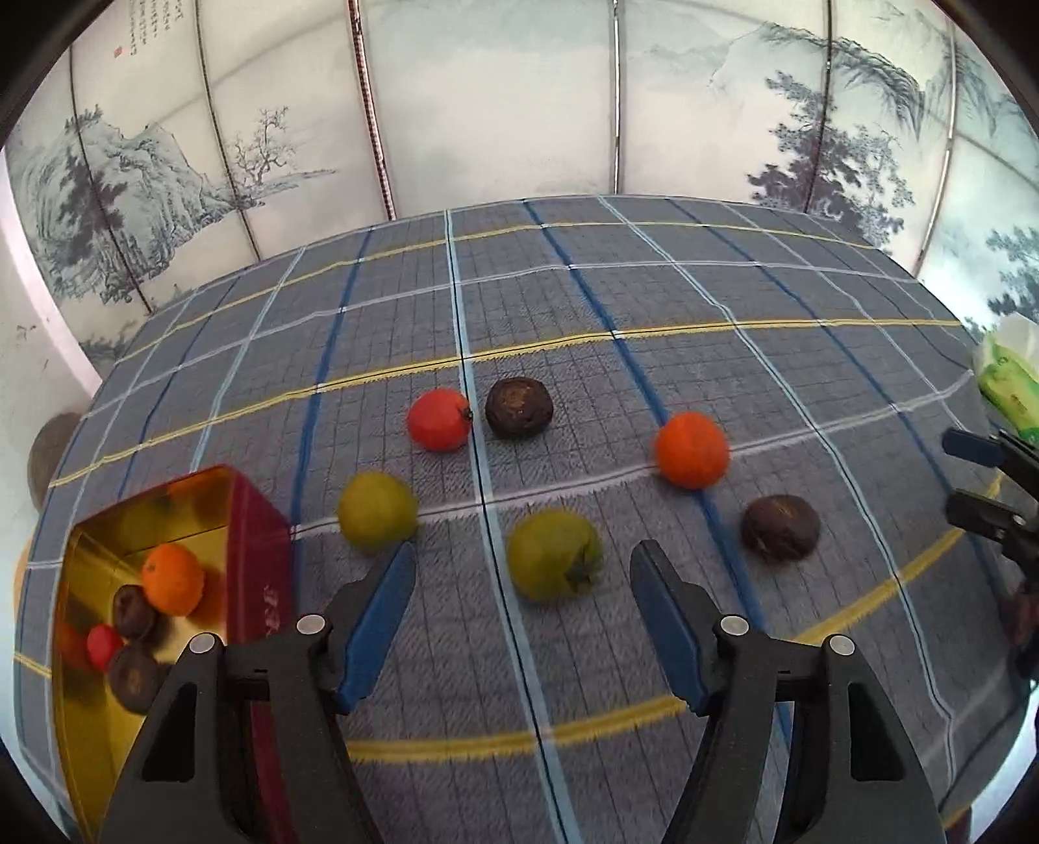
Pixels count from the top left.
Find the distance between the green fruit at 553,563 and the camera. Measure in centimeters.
about 14 centimeters
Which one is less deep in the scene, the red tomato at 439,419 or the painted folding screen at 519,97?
the red tomato
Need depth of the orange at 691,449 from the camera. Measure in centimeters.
about 17 centimeters
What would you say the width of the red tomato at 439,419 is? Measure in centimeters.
about 3 centimeters
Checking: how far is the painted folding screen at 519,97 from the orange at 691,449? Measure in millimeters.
about 787 millimeters
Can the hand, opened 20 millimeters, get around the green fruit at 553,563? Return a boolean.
false
